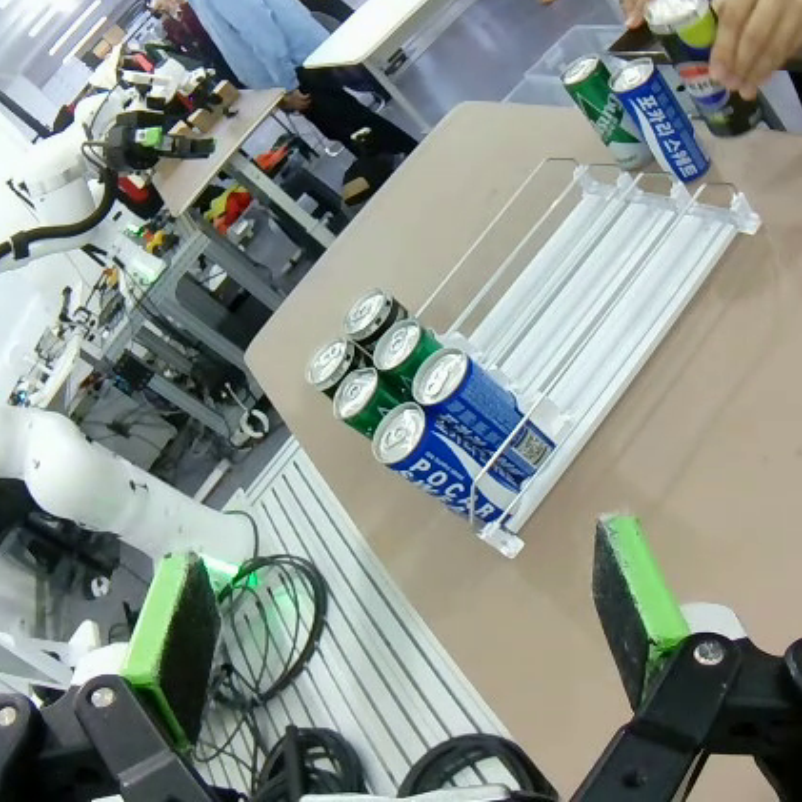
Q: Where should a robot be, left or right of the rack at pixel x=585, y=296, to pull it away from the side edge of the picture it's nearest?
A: left
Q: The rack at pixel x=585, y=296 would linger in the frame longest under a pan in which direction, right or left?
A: right
